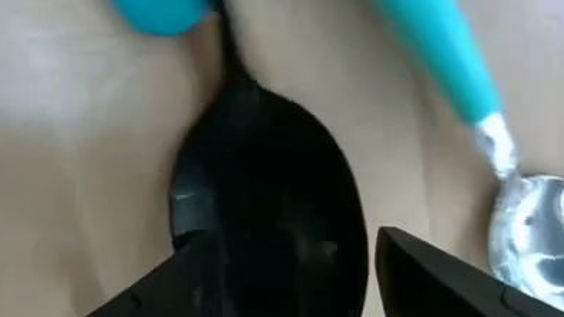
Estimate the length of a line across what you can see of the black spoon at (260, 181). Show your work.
Actual size ≈ 4.4 cm
Edges: (171, 221), (338, 147)
Size in pixels = sqrt((338 - 171)^2 + (221 - 147)^2) = 183 px
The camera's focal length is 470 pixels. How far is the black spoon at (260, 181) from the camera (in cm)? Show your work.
Distance from the camera = focal length * actual size / size in pixels = 470 * 4.4 / 183 = 11.3 cm
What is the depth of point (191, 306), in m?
0.075
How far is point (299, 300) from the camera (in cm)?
11.0
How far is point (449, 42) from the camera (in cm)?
11.2
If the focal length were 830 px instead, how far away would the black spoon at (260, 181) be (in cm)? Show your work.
Distance from the camera = focal length * actual size / size in pixels = 830 * 4.4 / 183 = 20.0 cm
